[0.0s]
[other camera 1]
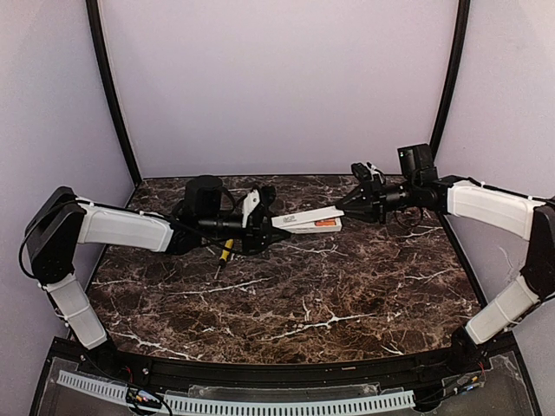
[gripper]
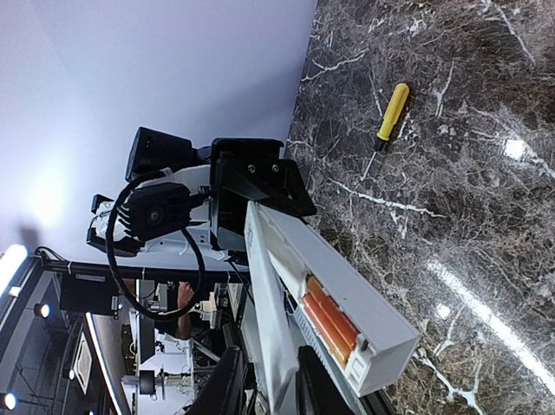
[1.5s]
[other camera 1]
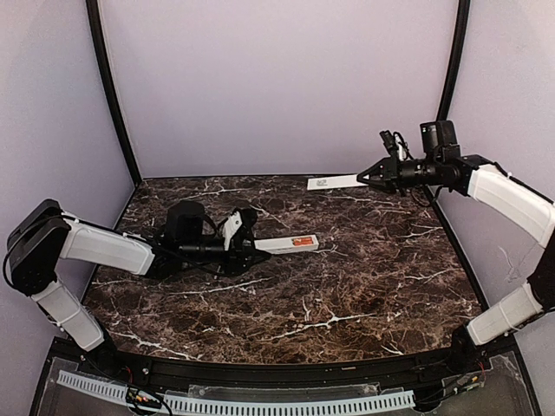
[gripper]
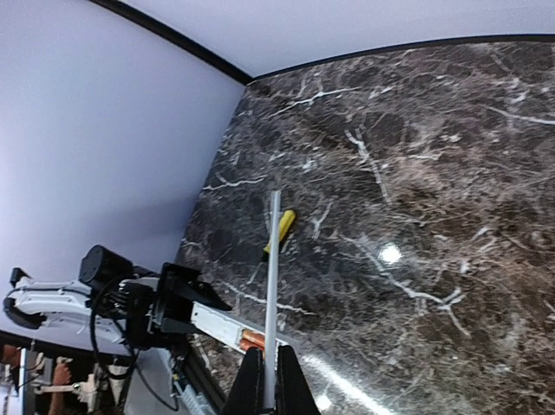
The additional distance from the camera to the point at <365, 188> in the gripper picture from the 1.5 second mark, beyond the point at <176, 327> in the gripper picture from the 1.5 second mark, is 7.8 centimeters.
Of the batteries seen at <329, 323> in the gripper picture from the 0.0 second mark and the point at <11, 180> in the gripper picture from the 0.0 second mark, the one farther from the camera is the point at <11, 180> in the gripper picture from the 0.0 second mark.
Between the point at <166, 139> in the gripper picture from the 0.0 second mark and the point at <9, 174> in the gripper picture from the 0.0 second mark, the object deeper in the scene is the point at <9, 174> in the gripper picture from the 0.0 second mark.
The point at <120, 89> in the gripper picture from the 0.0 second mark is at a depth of 63.2 centimeters.
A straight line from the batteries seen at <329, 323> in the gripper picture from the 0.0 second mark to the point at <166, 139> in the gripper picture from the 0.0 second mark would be 24.1 centimeters long.
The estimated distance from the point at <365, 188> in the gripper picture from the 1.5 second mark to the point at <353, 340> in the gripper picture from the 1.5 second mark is 21.3 centimeters.
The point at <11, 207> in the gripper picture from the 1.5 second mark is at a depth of 56.7 centimeters.
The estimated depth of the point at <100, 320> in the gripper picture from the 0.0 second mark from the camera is 396.3 centimeters.
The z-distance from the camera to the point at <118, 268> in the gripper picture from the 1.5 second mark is 36.7 centimeters.
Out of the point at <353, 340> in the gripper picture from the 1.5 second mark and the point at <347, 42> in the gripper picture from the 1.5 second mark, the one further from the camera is the point at <347, 42> in the gripper picture from the 1.5 second mark.
